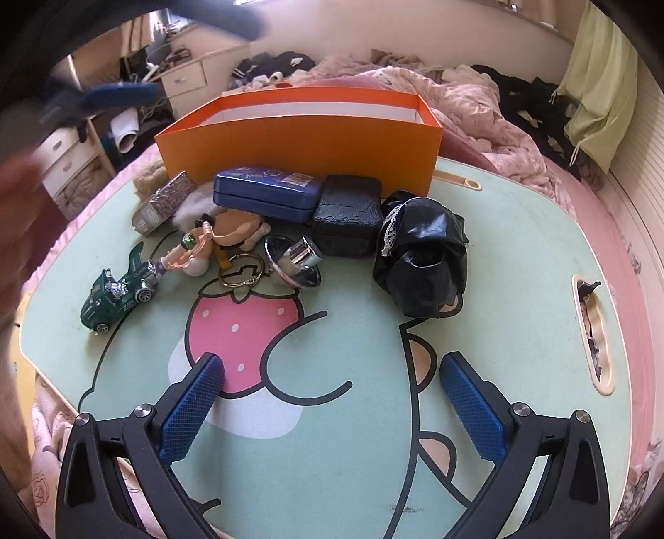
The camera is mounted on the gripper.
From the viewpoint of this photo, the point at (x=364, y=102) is 22.6 cm away.
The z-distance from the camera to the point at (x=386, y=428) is 9.6 cm.
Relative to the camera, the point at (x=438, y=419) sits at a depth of 9.6 cm.
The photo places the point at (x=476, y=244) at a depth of 16.5 cm.
